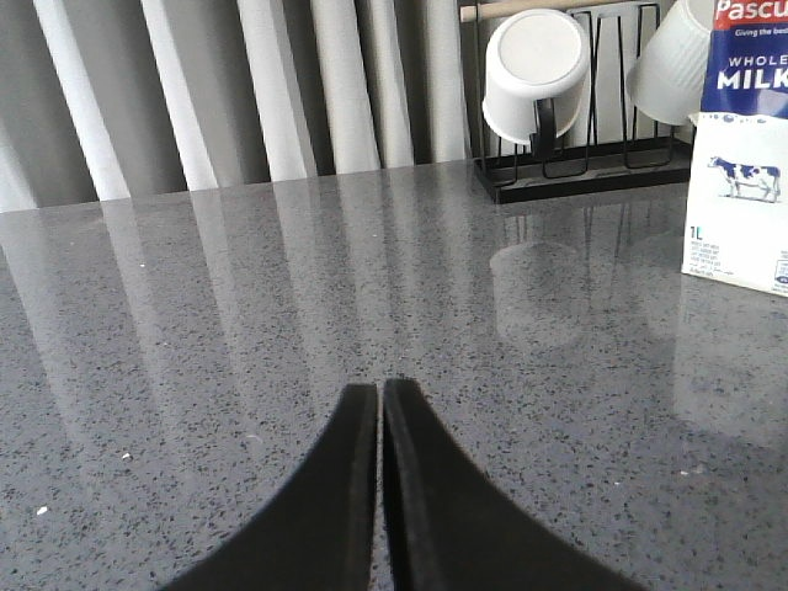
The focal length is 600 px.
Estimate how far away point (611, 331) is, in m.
0.353
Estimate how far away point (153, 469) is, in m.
0.287
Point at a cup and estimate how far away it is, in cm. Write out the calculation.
Pixel: (537, 52)
Edge pixels: (487, 70), (582, 91)
Size in pixels = sqrt((582 - 487)^2 + (91 - 70)^2) = 97 px
Physical size ≈ 8.6 cm
Distance from the camera = focal length * physical size / size in pixels = 600 * 8.6 / 97 = 53.2 cm
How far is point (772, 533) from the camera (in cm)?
21.7
